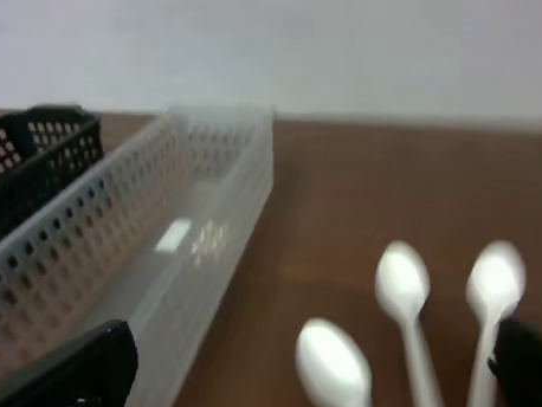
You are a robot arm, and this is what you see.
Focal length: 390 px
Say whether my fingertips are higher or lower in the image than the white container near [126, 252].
lower
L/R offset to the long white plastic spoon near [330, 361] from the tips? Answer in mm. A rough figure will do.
14 right
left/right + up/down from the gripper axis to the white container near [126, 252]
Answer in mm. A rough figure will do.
168 left; 108 down
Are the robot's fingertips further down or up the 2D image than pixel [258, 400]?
up
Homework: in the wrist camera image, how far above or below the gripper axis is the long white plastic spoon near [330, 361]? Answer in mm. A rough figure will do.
123 down
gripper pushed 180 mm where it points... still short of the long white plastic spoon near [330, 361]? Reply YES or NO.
NO
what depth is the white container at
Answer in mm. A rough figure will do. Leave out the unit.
350
